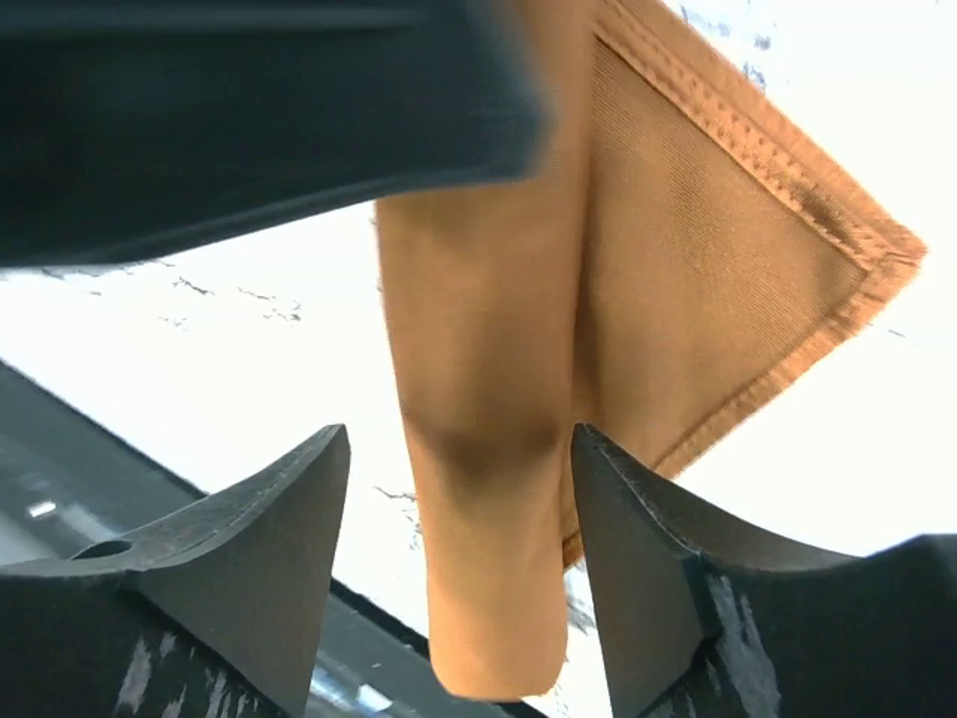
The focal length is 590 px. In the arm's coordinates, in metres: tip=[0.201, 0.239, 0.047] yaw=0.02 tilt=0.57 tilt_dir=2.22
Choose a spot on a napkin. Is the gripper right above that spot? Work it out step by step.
Napkin: at (479, 346)
Spot straight below the gripper: (469, 426)
Gap right in the picture ≈ 0.003 m
Gap up in the picture ≈ 0.023 m
Picture right, in the arm's axes = (cos(yaw), sin(yaw)) = (cos(0.02), sin(0.02)) = (1.000, 0.020)
Picture up, in the arm's axes = (-sin(yaw), cos(yaw)) = (-0.020, 1.000)
Move = gap right × picture right + gap up × picture up = 0.003 × (1.000, 0.020) + 0.023 × (-0.020, 1.000) = (0.003, 0.023) m
Target = tip + move = (0.201, 0.239) + (0.003, 0.023) = (0.204, 0.262) m
Distance to move = √(0.003² + 0.023²) = 0.023 m
Lined up (within 0.02 m)? 0.023 ≥ 0.02, so no
